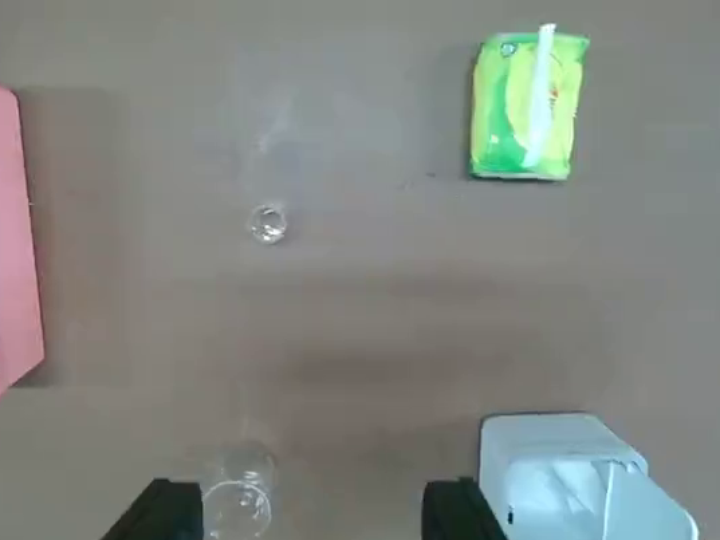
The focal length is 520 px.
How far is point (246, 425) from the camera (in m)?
0.64
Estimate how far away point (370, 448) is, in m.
0.65
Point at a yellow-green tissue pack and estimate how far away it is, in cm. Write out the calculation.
Pixel: (527, 74)
Edges: (524, 177), (532, 34)
Apparent size = sqrt((532 - 524)**2 + (177 - 34)**2) = 143 px
True size ~ 12.8 cm
Depth = focal length * true size / apparent size = 520 * 12.8 / 143 = 46.5 cm
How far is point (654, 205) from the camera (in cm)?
57.3
